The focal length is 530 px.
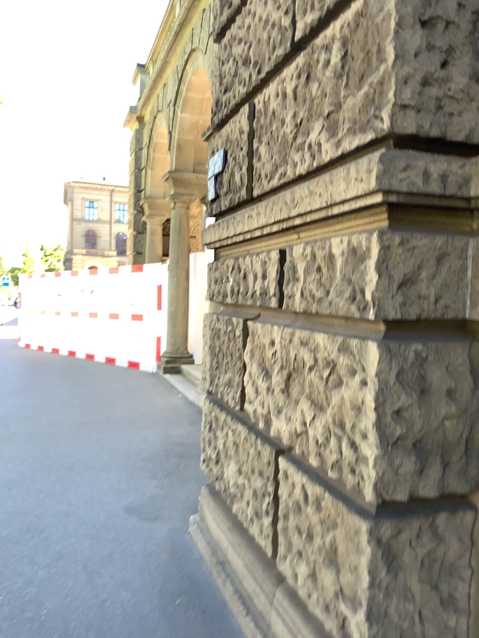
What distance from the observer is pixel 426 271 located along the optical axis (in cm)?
152

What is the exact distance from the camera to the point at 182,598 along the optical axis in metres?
2.57

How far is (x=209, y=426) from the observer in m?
3.15

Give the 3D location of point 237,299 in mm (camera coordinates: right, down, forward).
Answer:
(-17, -88, 2596)

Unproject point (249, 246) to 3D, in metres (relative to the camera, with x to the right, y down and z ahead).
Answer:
(0.04, -0.32, 2.43)

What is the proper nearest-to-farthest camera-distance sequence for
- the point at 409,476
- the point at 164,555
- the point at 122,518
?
the point at 409,476
the point at 164,555
the point at 122,518

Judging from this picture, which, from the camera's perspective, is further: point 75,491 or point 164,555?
point 75,491

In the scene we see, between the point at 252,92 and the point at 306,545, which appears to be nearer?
the point at 306,545

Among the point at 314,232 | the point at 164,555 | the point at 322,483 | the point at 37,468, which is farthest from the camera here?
the point at 37,468

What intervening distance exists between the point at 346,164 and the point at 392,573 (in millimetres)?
1214

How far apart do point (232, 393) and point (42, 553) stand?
1.49m

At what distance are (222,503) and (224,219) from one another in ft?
5.04

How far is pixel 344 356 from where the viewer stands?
160 cm

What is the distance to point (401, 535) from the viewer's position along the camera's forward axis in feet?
5.06

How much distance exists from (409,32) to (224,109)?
158 centimetres

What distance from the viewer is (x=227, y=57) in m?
2.82

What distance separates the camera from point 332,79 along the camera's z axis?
1746 millimetres

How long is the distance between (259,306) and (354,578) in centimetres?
115

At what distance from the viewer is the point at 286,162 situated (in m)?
2.07

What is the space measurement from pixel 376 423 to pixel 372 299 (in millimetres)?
345

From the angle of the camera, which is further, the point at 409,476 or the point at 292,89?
the point at 292,89

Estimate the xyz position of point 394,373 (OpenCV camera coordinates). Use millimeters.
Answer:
(427, 158, 1478)

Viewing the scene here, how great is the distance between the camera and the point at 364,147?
155 cm
